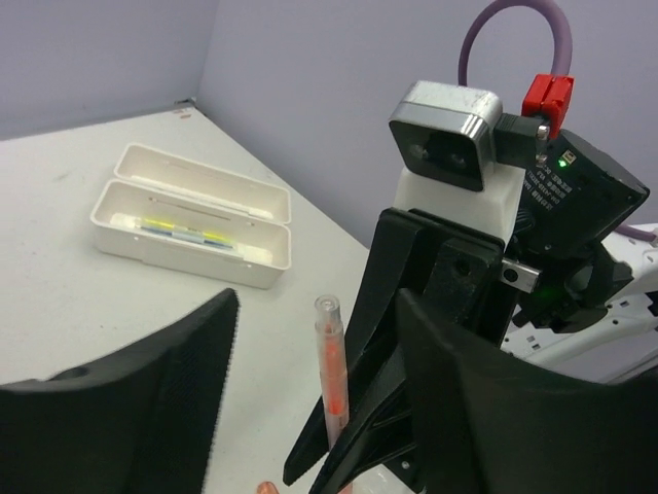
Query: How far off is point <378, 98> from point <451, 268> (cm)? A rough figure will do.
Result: 63 cm
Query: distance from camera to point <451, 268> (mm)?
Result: 167 mm
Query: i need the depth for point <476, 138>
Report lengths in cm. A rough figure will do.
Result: 15 cm
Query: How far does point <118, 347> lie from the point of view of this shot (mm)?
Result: 470 mm
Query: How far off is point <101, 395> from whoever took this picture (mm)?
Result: 61 mm
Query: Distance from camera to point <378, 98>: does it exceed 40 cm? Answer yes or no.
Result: yes
